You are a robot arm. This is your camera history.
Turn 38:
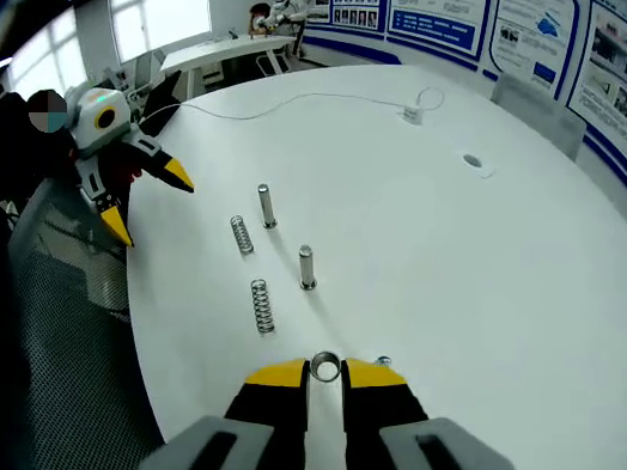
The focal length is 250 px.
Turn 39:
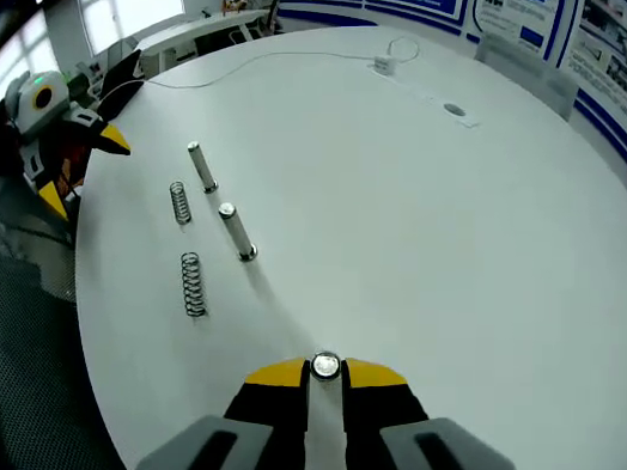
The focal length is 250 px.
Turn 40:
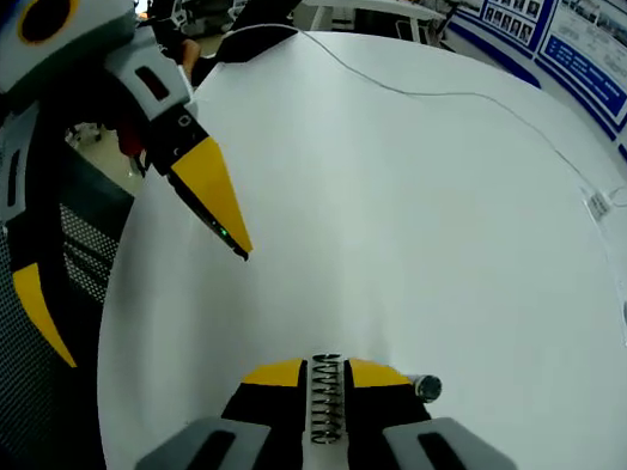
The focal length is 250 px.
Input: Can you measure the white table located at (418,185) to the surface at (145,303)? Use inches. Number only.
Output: 9.1
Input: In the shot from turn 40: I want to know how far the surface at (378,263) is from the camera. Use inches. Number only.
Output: 6.4
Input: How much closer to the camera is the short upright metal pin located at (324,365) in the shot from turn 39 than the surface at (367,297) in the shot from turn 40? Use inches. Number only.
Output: 1.5
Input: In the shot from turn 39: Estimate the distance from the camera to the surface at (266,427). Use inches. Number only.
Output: 2.0
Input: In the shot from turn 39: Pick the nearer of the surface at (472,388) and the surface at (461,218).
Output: surface at (472,388)
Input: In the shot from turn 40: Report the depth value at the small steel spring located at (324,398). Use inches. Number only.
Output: 4.5
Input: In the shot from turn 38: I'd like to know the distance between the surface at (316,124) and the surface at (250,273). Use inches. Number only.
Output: 13.6
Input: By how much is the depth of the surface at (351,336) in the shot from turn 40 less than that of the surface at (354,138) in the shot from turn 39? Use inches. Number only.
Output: 5.9
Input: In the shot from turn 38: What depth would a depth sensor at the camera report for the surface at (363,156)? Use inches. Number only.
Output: 15.8
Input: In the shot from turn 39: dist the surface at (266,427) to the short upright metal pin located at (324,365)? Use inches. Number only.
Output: 2.6
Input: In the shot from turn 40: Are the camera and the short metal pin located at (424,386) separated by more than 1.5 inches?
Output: Yes.
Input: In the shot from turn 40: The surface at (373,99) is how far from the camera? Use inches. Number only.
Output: 10.6
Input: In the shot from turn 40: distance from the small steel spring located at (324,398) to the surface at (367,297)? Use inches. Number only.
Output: 2.6
